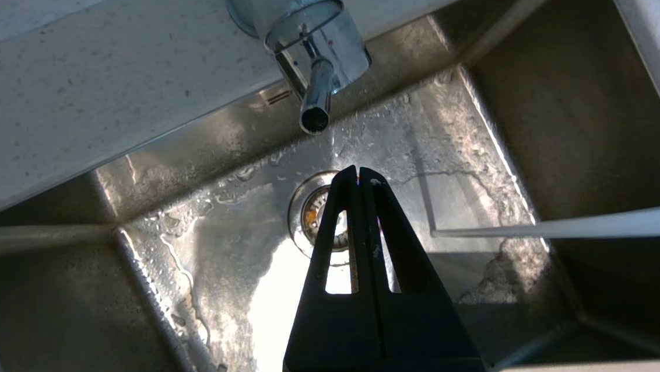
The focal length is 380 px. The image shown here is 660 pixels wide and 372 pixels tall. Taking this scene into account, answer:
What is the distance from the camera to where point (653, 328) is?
0.377 m

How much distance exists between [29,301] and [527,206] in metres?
0.499

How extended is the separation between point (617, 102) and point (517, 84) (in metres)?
0.111

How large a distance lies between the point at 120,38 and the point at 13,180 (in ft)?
0.343

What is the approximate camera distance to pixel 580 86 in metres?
0.300

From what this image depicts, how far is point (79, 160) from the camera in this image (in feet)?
0.735

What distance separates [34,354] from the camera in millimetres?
257

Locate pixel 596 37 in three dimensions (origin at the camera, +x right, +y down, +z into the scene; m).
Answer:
(0.188, -0.105, 0.268)

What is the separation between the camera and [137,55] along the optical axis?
0.751 ft

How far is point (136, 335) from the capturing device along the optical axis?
0.380m

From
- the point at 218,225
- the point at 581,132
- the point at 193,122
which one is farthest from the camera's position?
the point at 218,225

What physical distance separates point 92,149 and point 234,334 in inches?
10.77

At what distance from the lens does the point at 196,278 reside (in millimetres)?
421

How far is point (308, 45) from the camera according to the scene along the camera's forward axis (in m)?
0.177

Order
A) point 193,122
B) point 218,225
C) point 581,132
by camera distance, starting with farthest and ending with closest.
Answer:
point 218,225 > point 581,132 > point 193,122

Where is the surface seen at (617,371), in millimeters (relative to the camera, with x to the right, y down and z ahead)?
(203, 130, 263)

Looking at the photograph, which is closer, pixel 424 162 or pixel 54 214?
pixel 54 214

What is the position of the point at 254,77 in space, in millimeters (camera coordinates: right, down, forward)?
(-48, -69, 240)

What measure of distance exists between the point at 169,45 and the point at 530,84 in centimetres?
31.3

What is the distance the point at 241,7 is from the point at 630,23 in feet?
0.812

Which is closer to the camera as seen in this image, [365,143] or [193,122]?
[193,122]

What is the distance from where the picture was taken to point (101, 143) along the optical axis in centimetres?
22.6

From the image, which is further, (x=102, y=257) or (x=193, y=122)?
(x=102, y=257)
